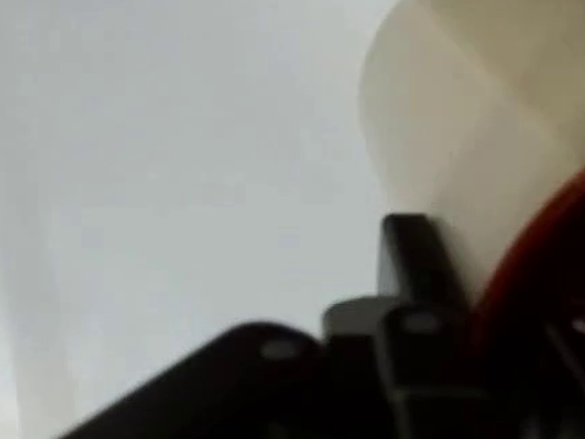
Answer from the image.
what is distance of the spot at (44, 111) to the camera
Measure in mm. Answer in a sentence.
The spot at (44, 111) has a depth from the camera of 348 millimetres.
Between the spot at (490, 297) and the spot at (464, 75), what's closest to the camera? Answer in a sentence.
Depth-wise, of the spot at (490, 297) and the spot at (464, 75), the nearer is the spot at (490, 297).
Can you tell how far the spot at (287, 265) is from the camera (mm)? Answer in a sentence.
In this image, the depth of the spot at (287, 265) is roughly 442 millimetres.
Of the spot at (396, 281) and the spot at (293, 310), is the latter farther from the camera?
Yes.
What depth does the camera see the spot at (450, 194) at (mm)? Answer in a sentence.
The distance between the lens and the spot at (450, 194) is 162 millimetres.
